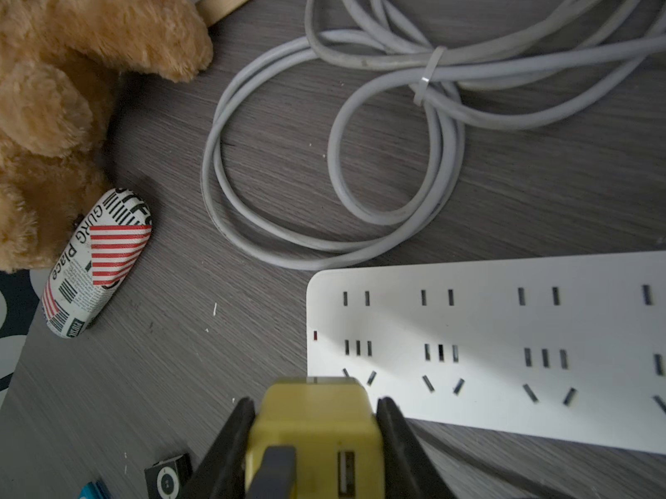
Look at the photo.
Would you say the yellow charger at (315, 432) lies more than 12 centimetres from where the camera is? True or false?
false

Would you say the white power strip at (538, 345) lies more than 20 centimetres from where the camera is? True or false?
false

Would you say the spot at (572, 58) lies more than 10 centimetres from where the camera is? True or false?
true

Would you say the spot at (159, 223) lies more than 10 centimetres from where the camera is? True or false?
true

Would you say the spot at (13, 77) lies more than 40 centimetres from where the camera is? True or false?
false

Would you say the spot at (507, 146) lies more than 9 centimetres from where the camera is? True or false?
true

